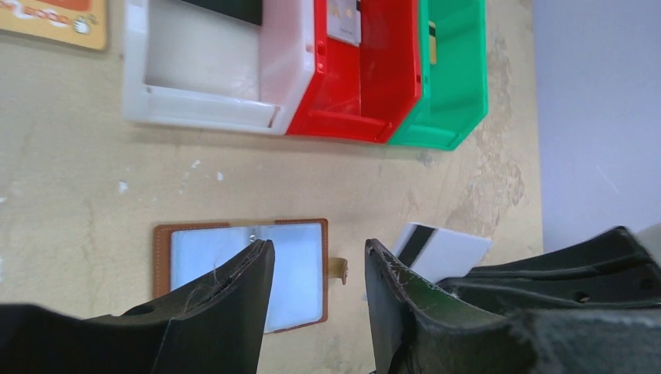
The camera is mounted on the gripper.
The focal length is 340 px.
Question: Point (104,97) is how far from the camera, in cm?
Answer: 23.5 cm

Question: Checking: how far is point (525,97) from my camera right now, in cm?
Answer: 62.0 cm

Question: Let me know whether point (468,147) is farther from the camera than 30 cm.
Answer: yes

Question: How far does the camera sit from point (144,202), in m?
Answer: 0.249 m

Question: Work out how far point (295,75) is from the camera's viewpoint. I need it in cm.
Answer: 25.1 cm

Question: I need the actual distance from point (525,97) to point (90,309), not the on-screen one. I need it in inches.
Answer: 27.7 in

